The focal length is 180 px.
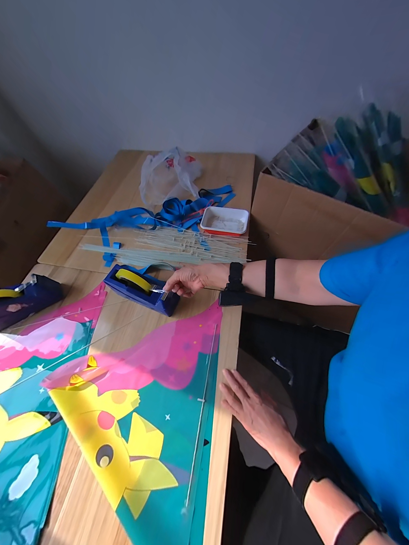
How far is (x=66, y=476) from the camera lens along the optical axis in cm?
38.4

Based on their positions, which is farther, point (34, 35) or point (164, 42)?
point (34, 35)

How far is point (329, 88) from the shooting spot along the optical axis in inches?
14.58

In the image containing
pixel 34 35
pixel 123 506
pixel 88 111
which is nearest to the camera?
pixel 123 506

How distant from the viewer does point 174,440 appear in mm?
402

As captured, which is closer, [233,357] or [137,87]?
[233,357]

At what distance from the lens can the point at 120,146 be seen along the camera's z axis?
111.3cm

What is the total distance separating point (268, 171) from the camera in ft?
1.737

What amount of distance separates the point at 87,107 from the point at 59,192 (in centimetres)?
56.5

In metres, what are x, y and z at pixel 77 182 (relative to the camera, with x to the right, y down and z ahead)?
(-0.974, -0.696, 1.359)

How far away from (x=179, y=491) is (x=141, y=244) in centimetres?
66.4

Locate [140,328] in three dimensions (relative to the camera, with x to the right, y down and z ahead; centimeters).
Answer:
(-19.3, 16.7, 52.8)

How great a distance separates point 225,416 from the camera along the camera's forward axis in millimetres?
418

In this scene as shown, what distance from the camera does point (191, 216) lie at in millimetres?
718

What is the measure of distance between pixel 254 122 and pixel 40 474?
1.029 meters

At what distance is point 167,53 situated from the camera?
50.7 cm

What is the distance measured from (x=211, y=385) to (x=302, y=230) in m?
0.566

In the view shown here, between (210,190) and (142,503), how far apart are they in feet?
3.166

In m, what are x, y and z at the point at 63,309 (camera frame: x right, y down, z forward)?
(-0.448, 0.119, 0.562)

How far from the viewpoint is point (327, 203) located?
48.3cm

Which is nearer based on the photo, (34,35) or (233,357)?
(233,357)

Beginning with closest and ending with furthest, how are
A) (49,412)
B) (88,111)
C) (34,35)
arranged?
(49,412) → (34,35) → (88,111)

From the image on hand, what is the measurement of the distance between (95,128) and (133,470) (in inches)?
57.93
